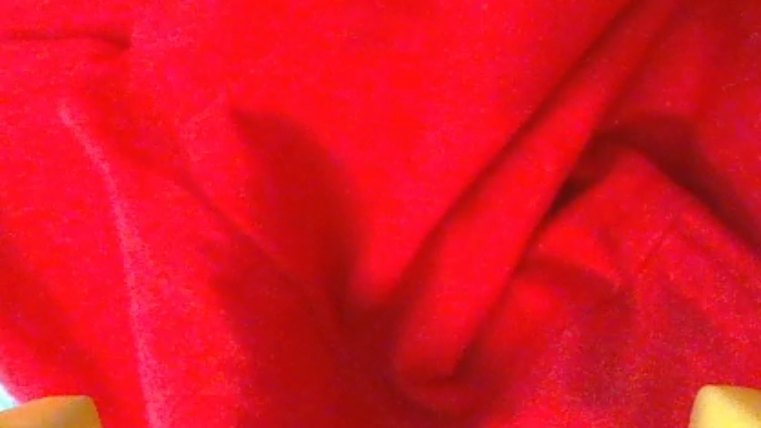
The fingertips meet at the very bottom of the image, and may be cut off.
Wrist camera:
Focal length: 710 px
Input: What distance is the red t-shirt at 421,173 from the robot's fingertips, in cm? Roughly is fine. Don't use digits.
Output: six centimetres
